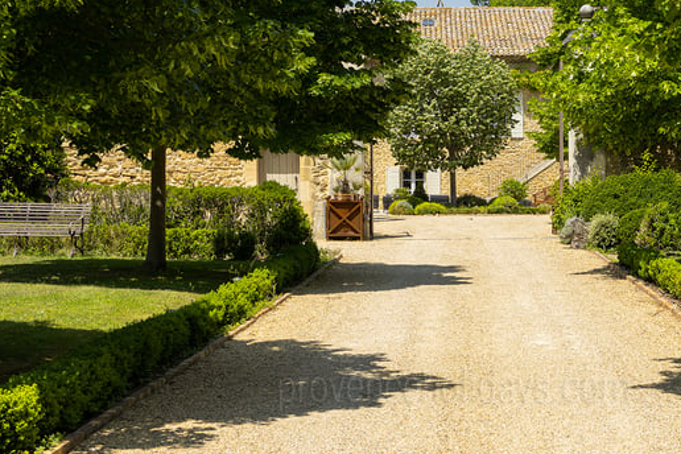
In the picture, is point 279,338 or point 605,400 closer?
point 605,400

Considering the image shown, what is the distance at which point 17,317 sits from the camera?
1373 cm

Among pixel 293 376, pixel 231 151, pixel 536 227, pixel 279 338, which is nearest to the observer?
pixel 293 376

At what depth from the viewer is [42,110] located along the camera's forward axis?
25.1ft

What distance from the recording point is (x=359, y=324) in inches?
551

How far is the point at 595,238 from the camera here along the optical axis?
2451cm

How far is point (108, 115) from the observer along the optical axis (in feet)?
30.3

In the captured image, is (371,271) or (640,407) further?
(371,271)

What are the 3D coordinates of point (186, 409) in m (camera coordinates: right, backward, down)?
(-1.35, -9.31, 1.63)

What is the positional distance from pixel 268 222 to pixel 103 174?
5.91m

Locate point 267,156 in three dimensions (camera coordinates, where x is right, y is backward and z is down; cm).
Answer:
(-213, -3019, -210)

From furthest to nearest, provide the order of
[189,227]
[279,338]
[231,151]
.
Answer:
[189,227] → [231,151] → [279,338]

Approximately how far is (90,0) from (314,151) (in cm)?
1017

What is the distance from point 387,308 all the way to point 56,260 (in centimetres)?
886

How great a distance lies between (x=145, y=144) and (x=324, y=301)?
6.89 meters

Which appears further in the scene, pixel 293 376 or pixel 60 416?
pixel 293 376

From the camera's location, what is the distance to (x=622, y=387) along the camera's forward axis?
381 inches

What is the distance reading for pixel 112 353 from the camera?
9.52m

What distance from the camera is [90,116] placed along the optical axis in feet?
30.1

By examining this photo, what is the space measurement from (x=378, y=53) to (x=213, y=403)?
35.2 ft

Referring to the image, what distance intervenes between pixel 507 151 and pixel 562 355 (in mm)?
37694

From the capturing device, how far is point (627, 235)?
939 inches

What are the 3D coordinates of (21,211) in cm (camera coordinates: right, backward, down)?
(-677, -2252, -35)
